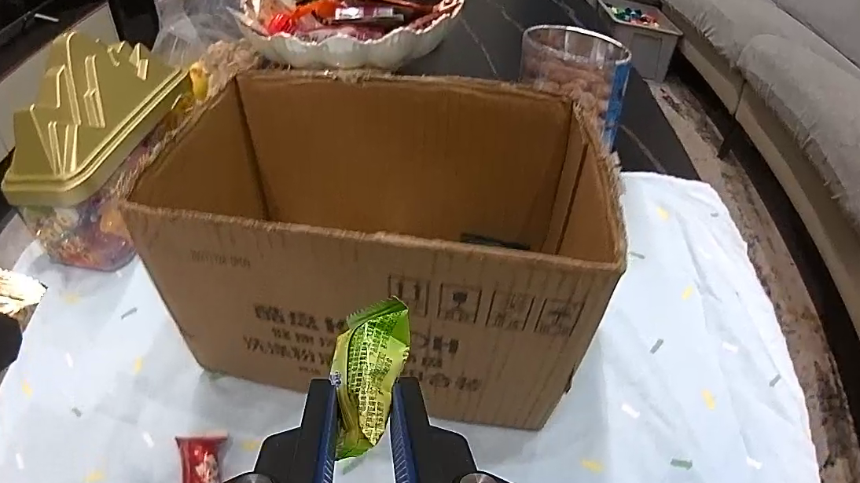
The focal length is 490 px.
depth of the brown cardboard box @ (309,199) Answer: 37.1cm
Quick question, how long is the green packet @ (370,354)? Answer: 4.1cm
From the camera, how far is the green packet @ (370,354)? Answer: 11.7cm
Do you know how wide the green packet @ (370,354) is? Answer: 1.6cm
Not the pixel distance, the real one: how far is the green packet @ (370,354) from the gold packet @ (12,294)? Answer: 13.0cm
